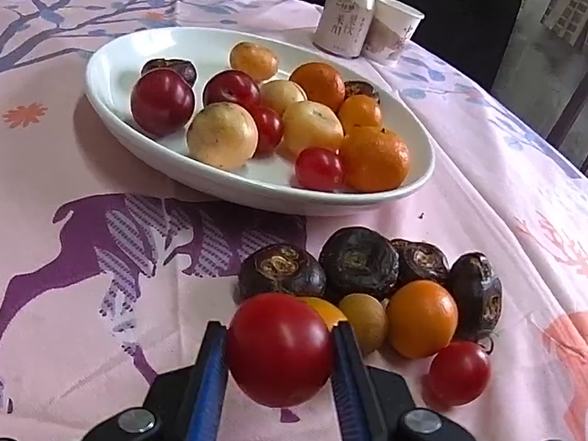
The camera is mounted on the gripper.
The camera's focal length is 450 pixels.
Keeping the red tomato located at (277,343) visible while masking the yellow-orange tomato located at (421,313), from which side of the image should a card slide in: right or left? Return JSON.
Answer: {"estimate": "right"}
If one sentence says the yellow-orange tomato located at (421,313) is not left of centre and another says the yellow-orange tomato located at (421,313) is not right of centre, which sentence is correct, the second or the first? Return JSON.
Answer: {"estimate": "the first"}
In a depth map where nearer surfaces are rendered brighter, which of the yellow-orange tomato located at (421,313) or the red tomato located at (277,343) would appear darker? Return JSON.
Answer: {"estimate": "the yellow-orange tomato"}
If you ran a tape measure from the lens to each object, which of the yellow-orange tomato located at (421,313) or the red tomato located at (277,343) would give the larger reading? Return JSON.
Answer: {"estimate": "the yellow-orange tomato"}
